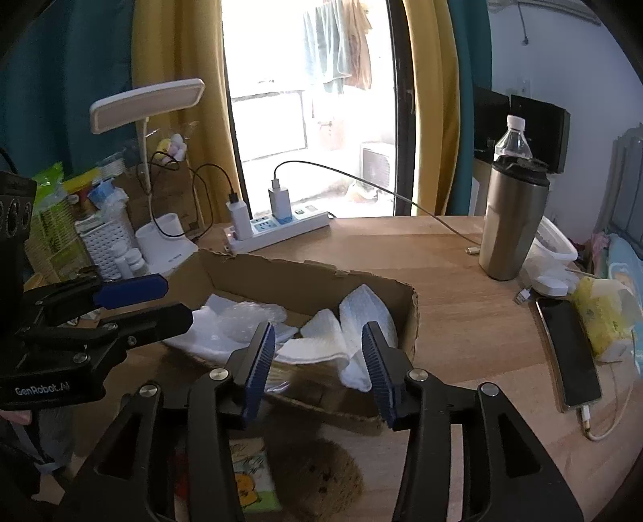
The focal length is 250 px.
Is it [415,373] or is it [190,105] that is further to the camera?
[190,105]

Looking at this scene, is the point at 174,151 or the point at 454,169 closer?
the point at 174,151

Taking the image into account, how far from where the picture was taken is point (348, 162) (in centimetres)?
170.1

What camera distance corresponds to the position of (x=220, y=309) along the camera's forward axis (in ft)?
0.94

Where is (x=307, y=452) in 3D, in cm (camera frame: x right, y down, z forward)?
(-0.8, 13.5, 13.9)

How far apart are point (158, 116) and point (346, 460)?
25.95 inches

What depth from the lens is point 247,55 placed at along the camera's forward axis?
3.920 feet

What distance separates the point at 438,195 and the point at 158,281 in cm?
102.3

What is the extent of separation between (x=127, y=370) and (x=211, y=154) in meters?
0.47

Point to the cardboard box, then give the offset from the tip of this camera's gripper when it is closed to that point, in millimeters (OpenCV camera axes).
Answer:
(306, 281), offset (-13, -17, 124)

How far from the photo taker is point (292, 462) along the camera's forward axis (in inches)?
5.18

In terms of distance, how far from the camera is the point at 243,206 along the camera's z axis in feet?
1.21

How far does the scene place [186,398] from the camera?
0.217 ft

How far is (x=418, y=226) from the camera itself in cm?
43.1

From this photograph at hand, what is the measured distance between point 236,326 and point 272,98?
5.719 ft

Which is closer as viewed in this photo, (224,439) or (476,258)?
(224,439)

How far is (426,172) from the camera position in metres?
0.85

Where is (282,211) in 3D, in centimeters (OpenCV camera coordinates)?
(-6.4, -9.2, 43.6)
